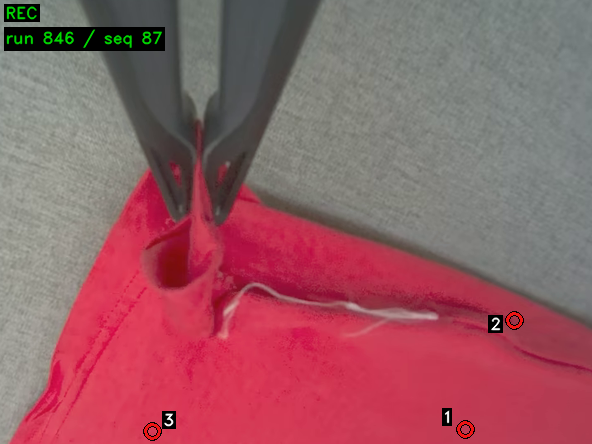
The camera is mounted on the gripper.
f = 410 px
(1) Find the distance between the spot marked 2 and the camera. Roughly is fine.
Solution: About 0.19 meters from the camera.
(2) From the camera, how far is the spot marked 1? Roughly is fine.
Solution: Close to 0.20 meters.
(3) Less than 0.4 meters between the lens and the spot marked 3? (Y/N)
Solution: Y
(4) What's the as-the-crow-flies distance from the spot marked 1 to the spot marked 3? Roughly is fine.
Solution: My estimate is 0.14 meters.
